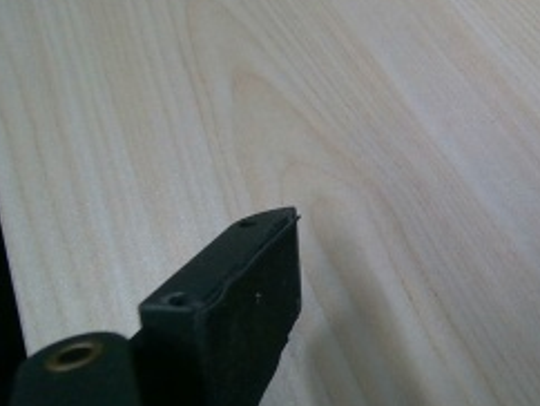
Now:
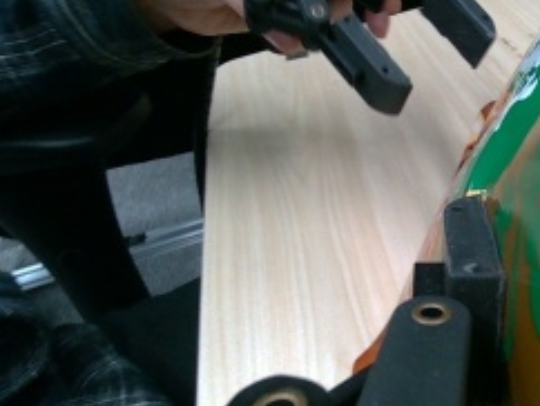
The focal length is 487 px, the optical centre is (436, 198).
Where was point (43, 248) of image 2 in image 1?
out of view
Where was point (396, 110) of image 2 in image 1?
moved
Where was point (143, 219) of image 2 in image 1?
out of view
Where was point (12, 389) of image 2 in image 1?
out of view
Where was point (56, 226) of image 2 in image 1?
out of view
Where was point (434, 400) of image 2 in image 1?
on the gripper
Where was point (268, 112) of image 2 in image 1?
out of view
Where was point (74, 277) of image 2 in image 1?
out of view
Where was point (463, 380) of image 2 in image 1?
on the gripper
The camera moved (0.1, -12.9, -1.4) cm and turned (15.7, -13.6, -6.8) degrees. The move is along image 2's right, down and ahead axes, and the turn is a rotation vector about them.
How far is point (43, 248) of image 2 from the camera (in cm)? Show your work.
Match in image 1: out of view, so can't triangulate
Depth by eye ≈ 41.4 cm
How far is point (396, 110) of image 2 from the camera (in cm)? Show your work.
Match in image 1: it moved, so can't triangulate
Depth by eye ≈ 20.4 cm
